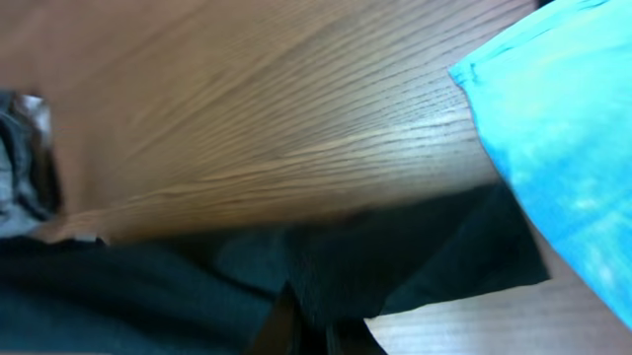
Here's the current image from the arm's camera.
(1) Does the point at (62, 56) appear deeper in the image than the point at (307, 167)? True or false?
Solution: true
